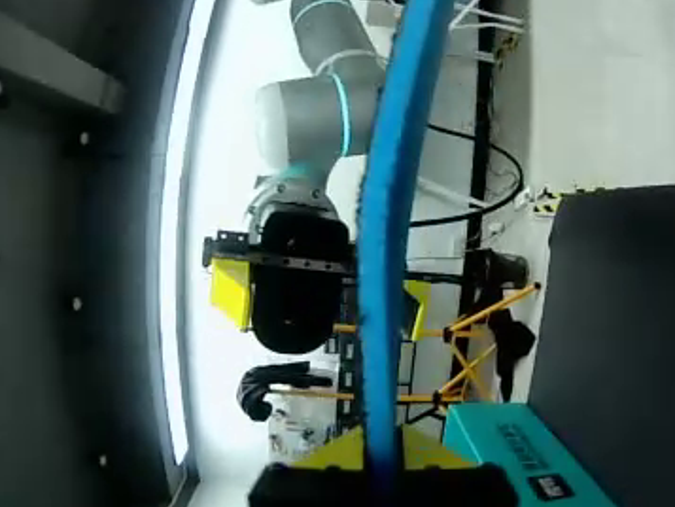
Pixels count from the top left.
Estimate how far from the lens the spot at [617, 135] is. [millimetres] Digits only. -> 1413
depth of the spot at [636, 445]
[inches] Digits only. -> 13.5
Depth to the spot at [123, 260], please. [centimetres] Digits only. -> 287.7
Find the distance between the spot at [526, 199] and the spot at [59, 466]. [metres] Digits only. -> 3.915
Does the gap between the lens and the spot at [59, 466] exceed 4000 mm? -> no
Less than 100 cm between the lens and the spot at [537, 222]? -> no
